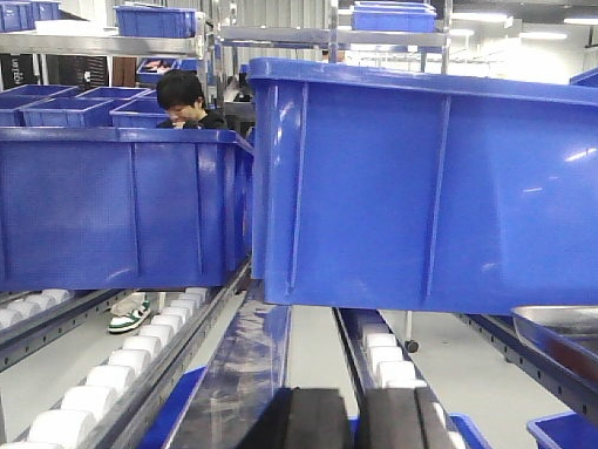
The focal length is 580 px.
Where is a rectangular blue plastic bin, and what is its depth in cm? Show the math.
Pixel: (413, 192)
Edge pixels: (485, 312), (496, 80)
Apparent size = √((496 - 485)² + (312 - 80)²) = 232 px
True size ≈ 16.7 cm
Distance = focal length · true size / apparent size = 580 · 16.7 / 232 = 41.8 cm
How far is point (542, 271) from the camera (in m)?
0.437
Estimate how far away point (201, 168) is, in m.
0.640
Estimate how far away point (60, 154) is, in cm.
61.3
